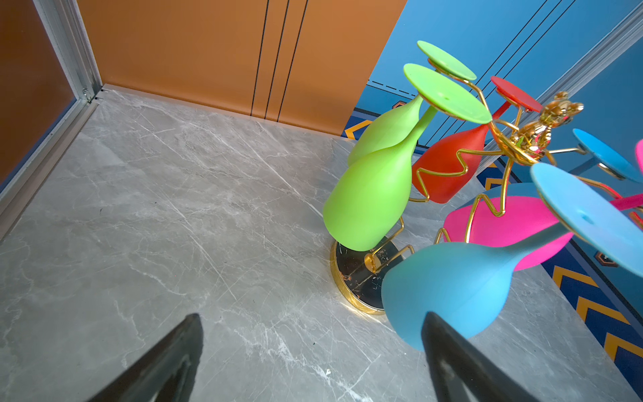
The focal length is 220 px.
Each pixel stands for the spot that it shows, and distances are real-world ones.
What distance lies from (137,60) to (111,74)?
0.07 m

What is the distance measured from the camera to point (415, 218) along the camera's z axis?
0.57 metres

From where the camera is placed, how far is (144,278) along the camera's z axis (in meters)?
0.30

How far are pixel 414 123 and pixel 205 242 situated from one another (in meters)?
0.34

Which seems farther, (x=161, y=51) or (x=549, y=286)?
(x=549, y=286)

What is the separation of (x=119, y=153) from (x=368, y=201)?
434mm

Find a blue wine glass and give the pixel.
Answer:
(449, 289)

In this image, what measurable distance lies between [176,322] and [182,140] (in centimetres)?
32.3

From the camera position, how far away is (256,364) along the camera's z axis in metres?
0.29

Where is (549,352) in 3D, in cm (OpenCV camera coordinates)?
(48.6, 29.9, 46.4)

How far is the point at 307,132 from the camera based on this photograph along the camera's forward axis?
24.57 inches

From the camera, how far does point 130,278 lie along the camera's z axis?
29.5cm

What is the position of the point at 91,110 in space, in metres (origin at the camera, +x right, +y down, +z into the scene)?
(-0.423, -0.155, 0.429)

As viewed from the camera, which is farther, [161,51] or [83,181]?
[161,51]

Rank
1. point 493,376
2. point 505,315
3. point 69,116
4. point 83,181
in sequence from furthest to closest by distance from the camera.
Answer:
1. point 505,315
2. point 69,116
3. point 83,181
4. point 493,376

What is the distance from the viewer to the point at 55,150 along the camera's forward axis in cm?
36.8

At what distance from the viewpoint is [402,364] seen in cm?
34.9

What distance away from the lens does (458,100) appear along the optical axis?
0.17m
